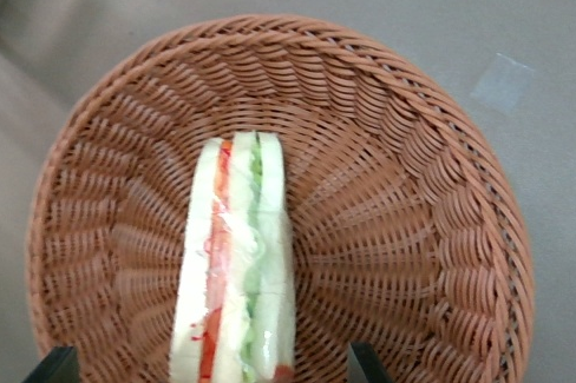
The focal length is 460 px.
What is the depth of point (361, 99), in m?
0.26
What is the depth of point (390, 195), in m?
0.27
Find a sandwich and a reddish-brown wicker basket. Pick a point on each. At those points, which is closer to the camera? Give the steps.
Sandwich: at (235, 265), depth ~ 21.6 cm
Reddish-brown wicker basket: at (418, 200), depth ~ 26.7 cm
Depths: 21.6 < 26.7
Closer to the camera: sandwich
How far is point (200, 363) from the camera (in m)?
0.19
